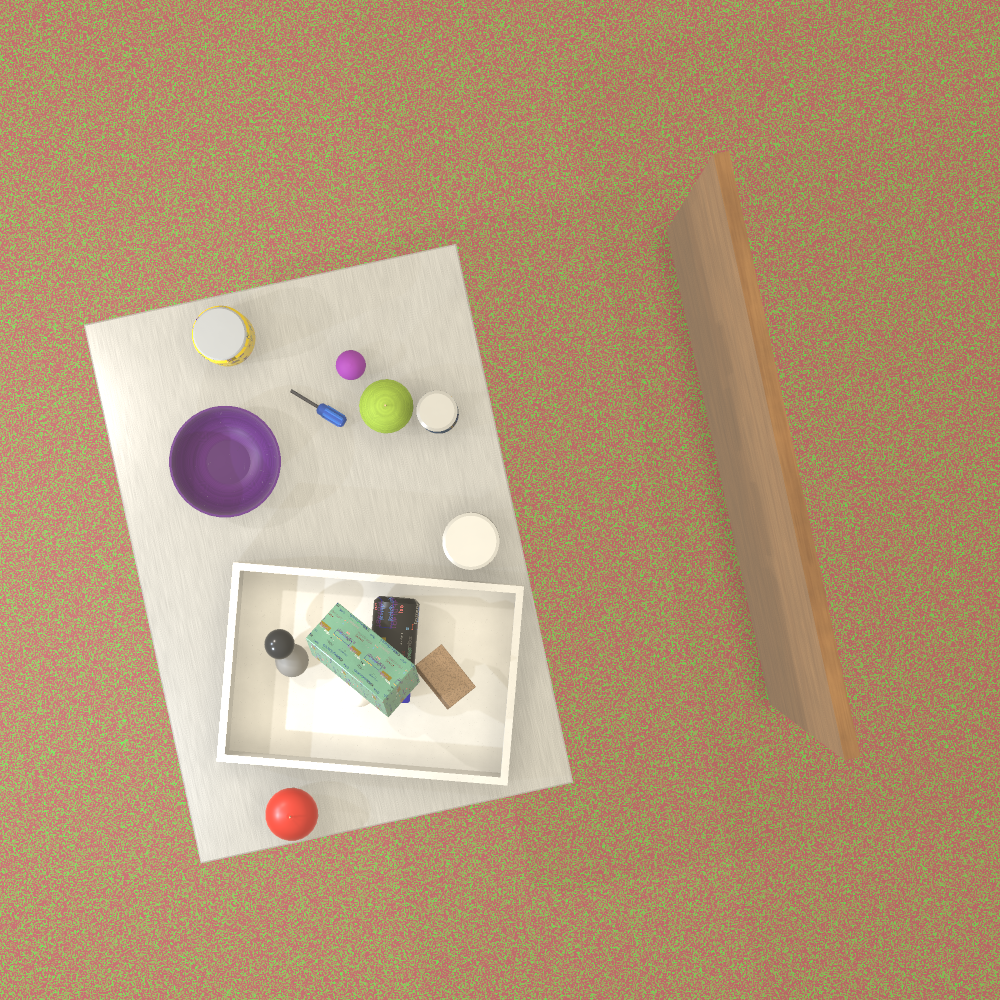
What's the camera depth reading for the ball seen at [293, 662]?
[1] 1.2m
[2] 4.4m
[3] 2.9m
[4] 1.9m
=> 2
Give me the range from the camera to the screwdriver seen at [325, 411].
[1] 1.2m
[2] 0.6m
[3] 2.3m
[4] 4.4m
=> 4
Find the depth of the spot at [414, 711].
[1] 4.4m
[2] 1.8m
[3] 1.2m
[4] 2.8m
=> 1
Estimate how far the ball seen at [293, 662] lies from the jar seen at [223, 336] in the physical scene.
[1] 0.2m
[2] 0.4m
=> 2
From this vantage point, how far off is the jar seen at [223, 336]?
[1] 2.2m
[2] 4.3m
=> 2
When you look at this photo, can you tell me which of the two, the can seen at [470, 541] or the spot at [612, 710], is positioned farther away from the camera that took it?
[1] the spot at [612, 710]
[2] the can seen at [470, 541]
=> 1
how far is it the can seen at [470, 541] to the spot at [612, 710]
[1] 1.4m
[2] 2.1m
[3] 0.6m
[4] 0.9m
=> 4
